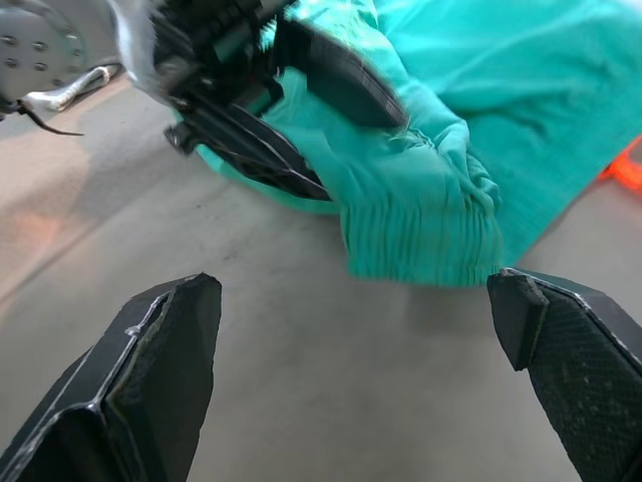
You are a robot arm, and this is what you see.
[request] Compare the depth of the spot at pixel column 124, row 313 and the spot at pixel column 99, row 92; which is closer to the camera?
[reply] The spot at pixel column 124, row 313
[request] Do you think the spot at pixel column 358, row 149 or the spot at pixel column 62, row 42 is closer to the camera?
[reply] The spot at pixel column 358, row 149
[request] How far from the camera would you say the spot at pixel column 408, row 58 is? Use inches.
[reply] Approx. 9.2 inches
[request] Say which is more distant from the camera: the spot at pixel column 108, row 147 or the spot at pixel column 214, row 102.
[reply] The spot at pixel column 108, row 147
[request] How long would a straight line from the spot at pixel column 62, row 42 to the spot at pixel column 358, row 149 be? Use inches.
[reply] Approx. 6.4 inches
